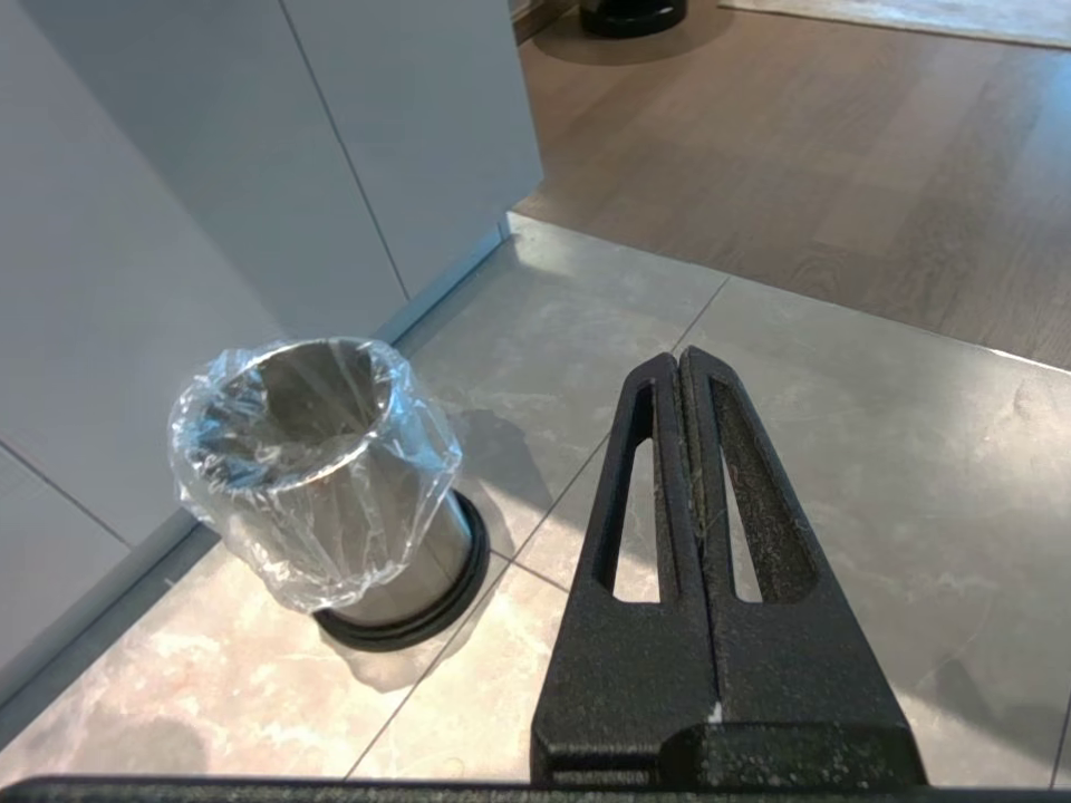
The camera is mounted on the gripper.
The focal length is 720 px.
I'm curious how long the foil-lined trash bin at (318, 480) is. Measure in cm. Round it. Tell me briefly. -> In real life, the foil-lined trash bin at (318, 480) is about 37 centimeters long.
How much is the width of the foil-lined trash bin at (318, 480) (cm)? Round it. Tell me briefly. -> The true width of the foil-lined trash bin at (318, 480) is 22 centimeters.
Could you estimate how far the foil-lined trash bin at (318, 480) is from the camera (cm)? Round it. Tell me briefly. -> The z-distance from the camera to the foil-lined trash bin at (318, 480) is 61 centimeters.
